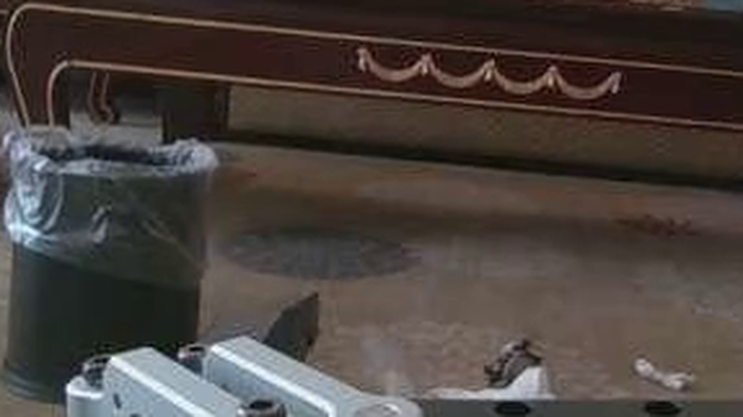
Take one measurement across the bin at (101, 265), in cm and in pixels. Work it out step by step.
Physical size ≈ 20.8 cm
Edges: (11, 265), (205, 265)
Size in pixels = 205 - 11 = 194 px
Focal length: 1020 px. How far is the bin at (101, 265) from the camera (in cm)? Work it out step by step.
Distance = focal length × physical size / size in pixels = 1020 × 20.8 / 194 = 109.4 cm
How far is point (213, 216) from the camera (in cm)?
205.5
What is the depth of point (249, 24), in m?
1.730
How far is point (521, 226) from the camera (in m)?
2.248
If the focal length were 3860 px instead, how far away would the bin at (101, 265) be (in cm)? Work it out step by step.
Distance = focal length × physical size / size in pixels = 3860 × 20.8 / 194 = 413.9 cm
